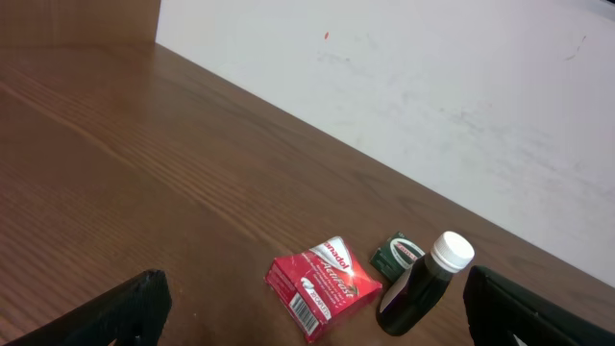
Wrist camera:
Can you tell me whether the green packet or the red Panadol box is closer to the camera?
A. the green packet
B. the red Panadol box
B
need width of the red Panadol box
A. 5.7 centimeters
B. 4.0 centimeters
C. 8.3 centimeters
C
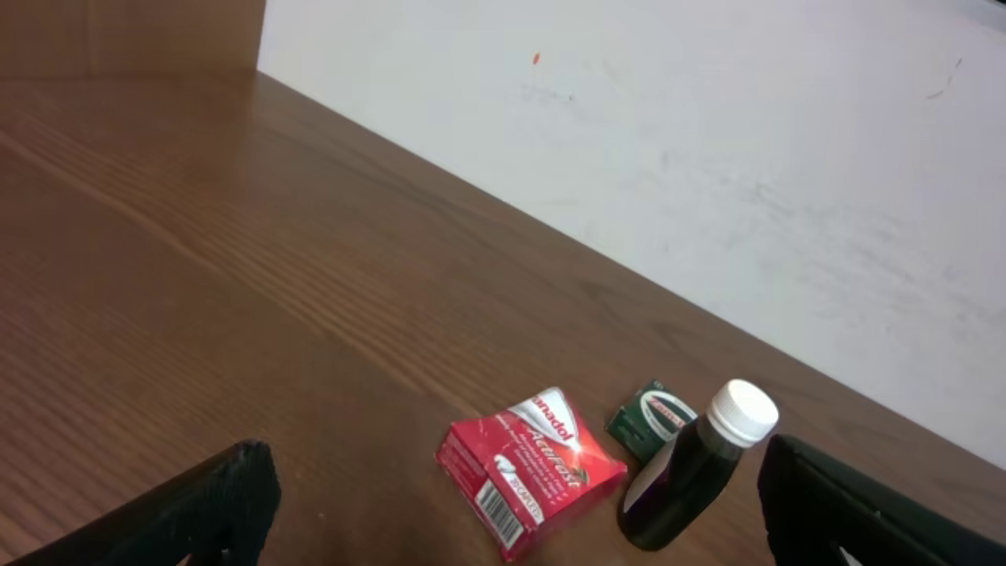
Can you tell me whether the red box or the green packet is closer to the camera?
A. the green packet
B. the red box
B
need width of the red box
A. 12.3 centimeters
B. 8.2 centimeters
B
